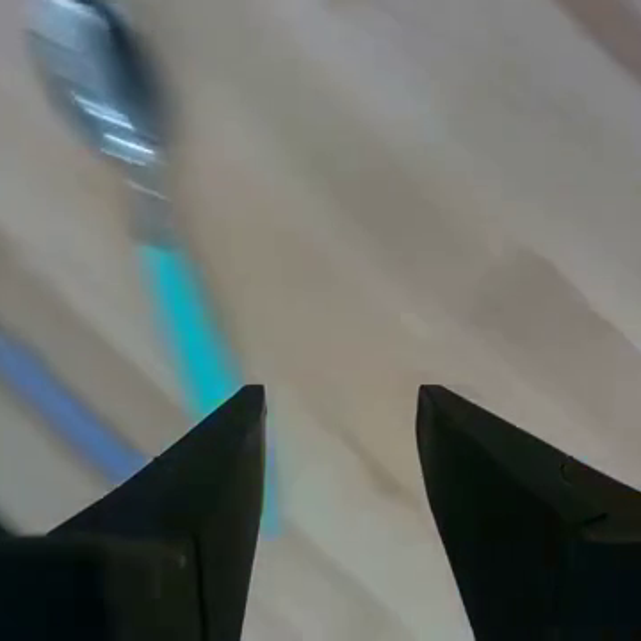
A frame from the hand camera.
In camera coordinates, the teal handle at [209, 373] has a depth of twenty-one centimetres.
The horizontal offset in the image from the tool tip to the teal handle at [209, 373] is four centimetres left.
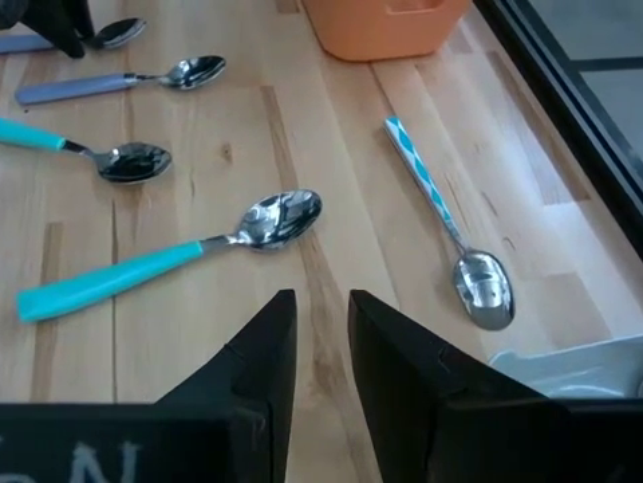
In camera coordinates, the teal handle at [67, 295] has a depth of twenty-five centimetres.
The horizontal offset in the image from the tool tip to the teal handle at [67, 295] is fourteen centimetres left.
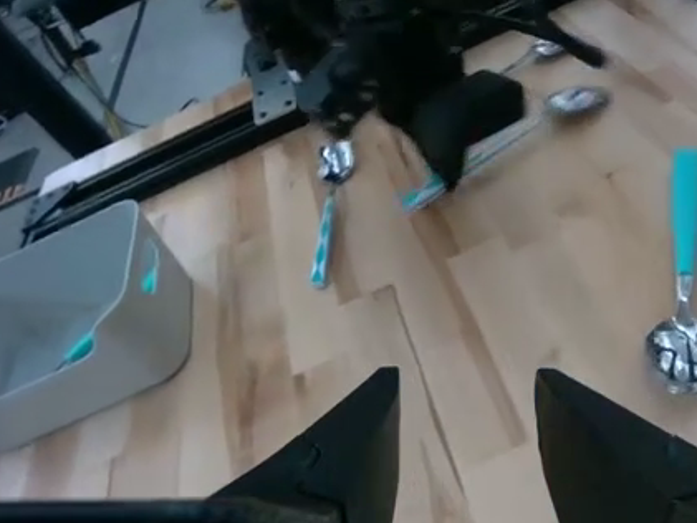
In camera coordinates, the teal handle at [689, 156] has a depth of thirty-seven centimetres.
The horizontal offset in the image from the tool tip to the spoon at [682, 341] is thirteen centimetres right.
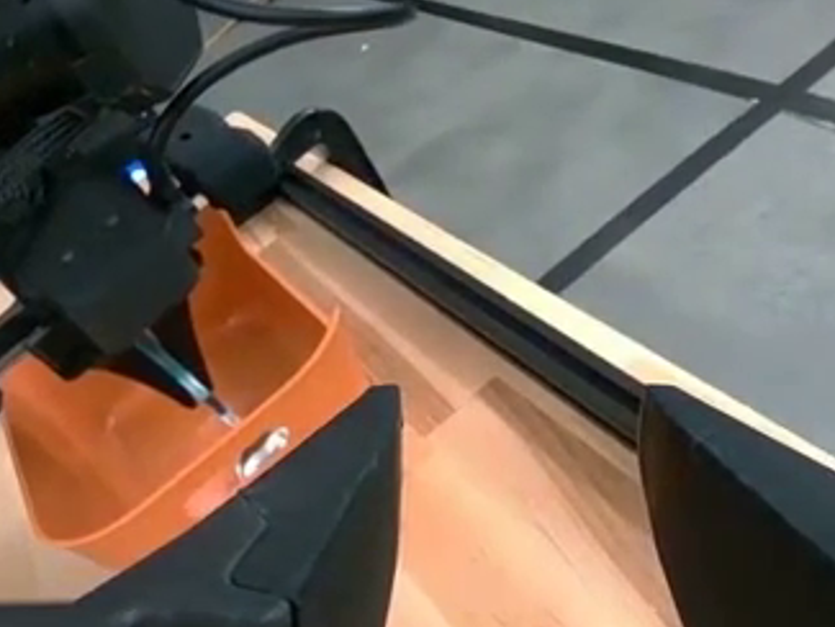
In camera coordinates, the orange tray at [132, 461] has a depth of forty-five centimetres.
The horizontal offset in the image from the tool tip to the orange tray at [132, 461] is nineteen centimetres left.
